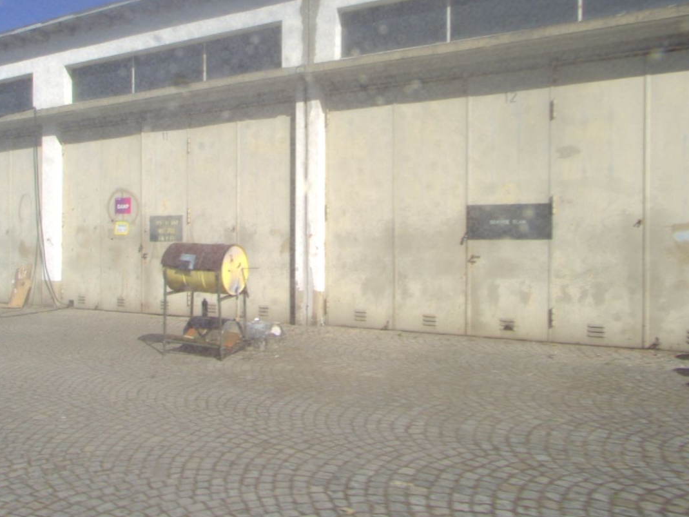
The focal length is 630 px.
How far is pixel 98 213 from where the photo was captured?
1205 cm

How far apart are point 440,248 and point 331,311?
1.94m

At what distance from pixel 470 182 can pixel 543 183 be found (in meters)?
0.93

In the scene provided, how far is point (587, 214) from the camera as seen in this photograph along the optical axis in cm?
865

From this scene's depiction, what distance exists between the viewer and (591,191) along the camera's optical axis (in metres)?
8.64

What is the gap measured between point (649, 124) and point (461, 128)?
7.41 feet

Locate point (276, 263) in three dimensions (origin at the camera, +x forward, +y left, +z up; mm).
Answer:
(10462, 1134, -88)

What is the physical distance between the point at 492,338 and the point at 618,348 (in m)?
1.50

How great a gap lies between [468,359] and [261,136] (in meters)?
5.04

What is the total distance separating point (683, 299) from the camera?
27.1 ft

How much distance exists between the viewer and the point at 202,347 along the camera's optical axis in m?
7.92

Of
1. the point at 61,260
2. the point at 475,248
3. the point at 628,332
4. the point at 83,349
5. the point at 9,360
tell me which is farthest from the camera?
the point at 61,260

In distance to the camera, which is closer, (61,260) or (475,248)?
(475,248)

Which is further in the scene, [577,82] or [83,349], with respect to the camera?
[577,82]

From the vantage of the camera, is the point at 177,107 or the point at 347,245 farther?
the point at 177,107

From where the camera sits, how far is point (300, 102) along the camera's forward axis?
10.1m

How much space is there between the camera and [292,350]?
26.2 feet

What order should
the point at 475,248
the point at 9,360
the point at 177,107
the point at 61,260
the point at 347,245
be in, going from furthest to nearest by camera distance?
the point at 61,260 → the point at 177,107 → the point at 347,245 → the point at 475,248 → the point at 9,360

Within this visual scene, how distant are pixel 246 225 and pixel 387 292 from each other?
2693 mm

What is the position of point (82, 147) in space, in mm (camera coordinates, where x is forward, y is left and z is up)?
(12231, 5327, 2175)

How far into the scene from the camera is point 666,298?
8342mm

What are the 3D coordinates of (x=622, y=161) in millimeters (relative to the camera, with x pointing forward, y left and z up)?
(8503, -3442, 1180)

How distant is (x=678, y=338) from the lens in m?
8.28
